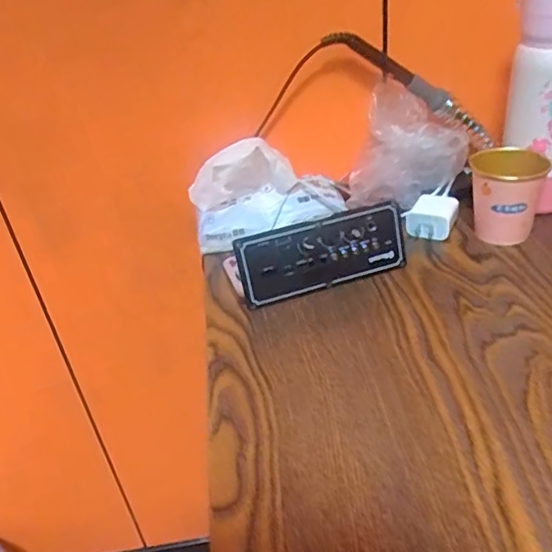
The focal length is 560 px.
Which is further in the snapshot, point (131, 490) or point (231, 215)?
point (131, 490)

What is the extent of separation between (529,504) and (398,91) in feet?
1.24

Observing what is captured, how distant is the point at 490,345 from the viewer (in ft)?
1.36

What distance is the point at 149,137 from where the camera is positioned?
543mm

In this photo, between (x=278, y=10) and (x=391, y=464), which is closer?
(x=391, y=464)

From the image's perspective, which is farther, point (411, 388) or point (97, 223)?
point (97, 223)

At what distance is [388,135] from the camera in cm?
57.0

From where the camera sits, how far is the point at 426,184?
0.57m

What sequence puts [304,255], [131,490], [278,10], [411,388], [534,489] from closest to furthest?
[534,489]
[411,388]
[304,255]
[278,10]
[131,490]

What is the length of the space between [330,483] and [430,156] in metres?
0.34

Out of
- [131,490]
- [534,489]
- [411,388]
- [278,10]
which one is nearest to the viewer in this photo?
[534,489]

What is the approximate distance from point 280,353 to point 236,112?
35.4cm

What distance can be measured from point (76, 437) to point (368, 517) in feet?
2.65

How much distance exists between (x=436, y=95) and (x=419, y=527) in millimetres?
409

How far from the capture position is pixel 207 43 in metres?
0.51

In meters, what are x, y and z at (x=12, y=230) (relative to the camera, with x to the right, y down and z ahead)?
(-0.327, -0.056, 0.698)

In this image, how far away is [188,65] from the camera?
0.53 m

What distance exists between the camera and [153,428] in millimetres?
996

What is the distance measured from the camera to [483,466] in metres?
0.34

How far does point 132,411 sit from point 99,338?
0.17 metres

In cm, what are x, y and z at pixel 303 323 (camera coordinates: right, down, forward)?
(2.2, 3.8, 46.0)

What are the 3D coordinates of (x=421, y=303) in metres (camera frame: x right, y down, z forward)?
(0.119, 0.022, 0.461)

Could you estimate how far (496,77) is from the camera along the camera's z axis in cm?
60.5
